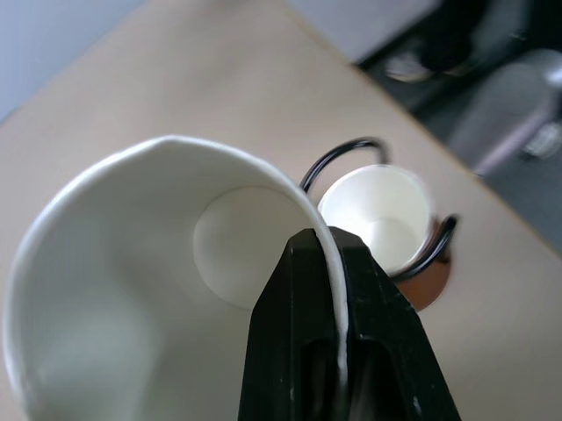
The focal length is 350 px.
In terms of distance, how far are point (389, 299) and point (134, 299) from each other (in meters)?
0.072

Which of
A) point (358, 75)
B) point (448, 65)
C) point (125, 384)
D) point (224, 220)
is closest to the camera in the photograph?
point (125, 384)

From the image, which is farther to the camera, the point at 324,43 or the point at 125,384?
the point at 324,43

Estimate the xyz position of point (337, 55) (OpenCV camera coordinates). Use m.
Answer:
(0.062, -0.173, 0.380)

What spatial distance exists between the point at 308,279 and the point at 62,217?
0.045 m

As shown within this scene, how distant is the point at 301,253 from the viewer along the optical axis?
0.071 m

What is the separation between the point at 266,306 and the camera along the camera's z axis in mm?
64

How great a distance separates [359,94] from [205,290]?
280 mm

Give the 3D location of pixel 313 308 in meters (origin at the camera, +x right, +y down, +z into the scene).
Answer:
(0.006, 0.017, 0.061)

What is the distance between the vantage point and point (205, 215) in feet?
0.427

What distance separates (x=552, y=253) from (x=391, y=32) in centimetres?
83.2

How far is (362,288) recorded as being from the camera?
2.50 inches

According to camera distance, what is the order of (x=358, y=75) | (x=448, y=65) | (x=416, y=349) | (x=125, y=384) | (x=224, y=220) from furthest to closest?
(x=448, y=65) > (x=358, y=75) > (x=224, y=220) > (x=125, y=384) > (x=416, y=349)

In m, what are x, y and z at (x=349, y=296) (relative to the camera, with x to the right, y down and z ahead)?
(0.012, 0.015, 0.062)

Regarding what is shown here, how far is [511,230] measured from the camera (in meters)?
0.277

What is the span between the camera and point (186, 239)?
0.130 meters

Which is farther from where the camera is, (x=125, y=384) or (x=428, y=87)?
(x=428, y=87)

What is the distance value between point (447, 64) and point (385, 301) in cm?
105.7

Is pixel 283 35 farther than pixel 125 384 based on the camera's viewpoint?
Yes

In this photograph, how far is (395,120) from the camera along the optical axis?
32.4cm

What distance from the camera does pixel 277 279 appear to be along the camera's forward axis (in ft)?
0.222

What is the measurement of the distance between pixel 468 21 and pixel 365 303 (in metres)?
1.068

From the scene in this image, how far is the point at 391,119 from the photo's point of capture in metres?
0.326
